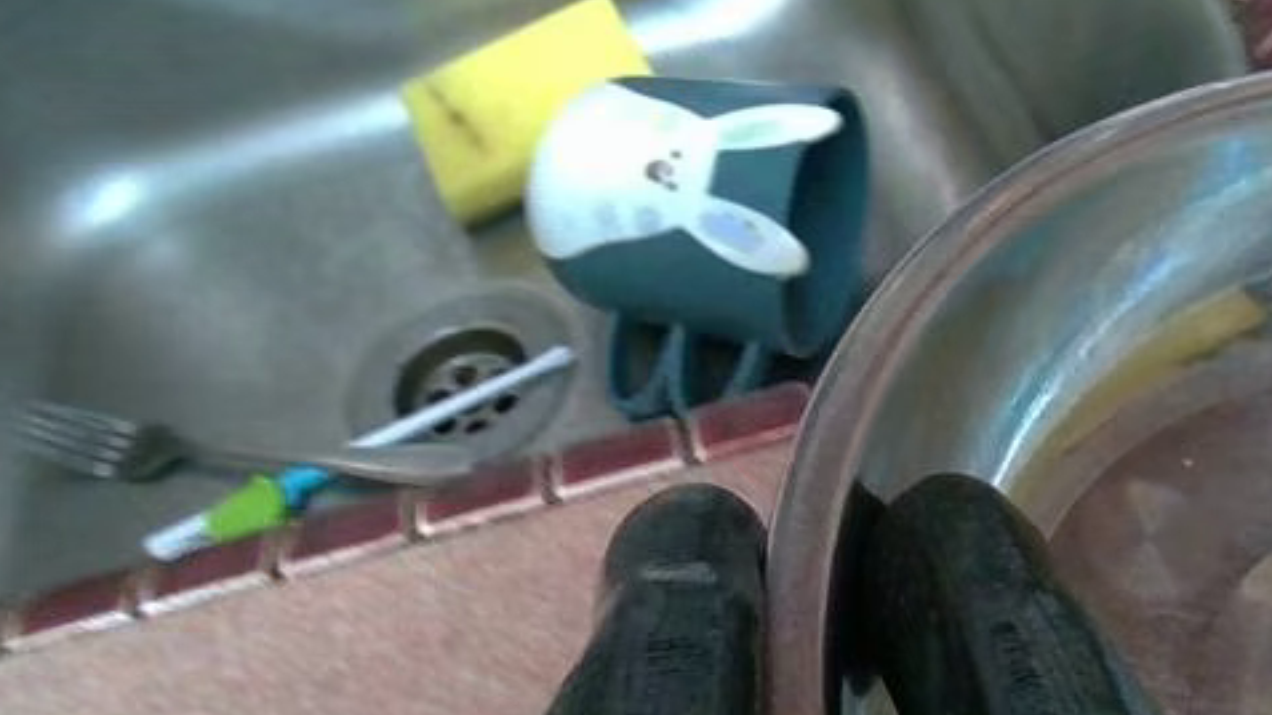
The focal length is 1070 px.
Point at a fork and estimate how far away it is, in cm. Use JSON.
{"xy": [102, 446], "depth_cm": 38.6}
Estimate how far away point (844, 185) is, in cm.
34.1
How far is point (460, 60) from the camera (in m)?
0.424
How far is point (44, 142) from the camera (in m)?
0.408
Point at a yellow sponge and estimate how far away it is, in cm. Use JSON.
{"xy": [481, 113], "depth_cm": 41.2}
